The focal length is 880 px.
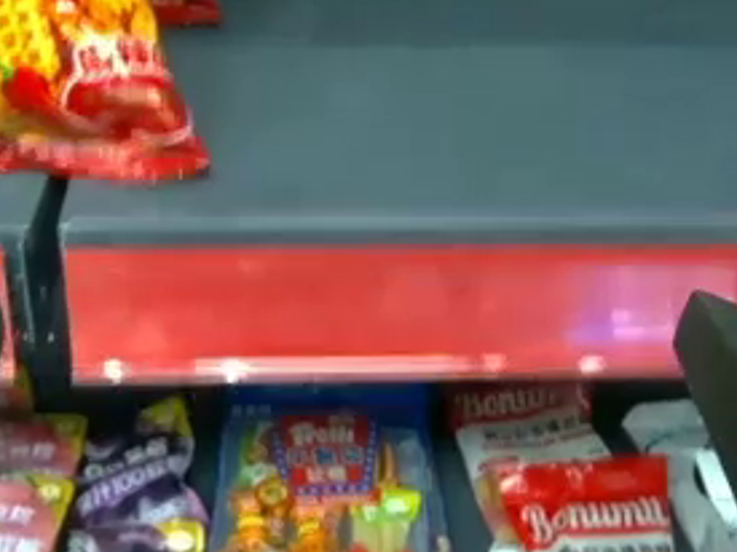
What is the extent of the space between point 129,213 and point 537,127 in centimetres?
12.5

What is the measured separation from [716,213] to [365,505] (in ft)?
1.08

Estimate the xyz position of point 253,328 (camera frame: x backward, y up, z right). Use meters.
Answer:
(-0.228, -0.014, -0.030)

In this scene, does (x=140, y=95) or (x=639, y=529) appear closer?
(x=140, y=95)

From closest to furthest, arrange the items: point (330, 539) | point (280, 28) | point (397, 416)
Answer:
point (280, 28), point (330, 539), point (397, 416)

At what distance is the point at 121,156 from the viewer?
244 millimetres

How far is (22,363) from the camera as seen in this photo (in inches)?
9.20

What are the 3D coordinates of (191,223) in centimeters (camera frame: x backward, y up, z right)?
(-22.8, 1.3, -4.6)

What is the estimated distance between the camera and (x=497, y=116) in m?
0.28

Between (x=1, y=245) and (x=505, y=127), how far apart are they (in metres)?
0.15

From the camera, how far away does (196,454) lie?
56.2 centimetres

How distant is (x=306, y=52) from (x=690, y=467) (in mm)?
377

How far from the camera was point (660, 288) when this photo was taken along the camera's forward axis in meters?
0.24

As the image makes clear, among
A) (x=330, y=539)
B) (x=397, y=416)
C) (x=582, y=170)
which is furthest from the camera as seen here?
(x=397, y=416)

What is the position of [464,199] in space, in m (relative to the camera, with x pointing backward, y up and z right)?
(-0.242, 0.019, 0.025)

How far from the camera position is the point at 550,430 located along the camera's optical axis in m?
0.59

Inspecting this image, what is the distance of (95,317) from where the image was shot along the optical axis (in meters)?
0.22

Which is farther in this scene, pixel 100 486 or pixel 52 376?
pixel 100 486

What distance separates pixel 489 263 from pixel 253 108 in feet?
0.31

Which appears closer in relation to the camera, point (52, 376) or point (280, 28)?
point (52, 376)

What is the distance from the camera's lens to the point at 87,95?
0.767 ft

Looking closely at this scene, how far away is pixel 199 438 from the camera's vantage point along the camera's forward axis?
22.47 inches

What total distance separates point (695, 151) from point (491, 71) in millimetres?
71
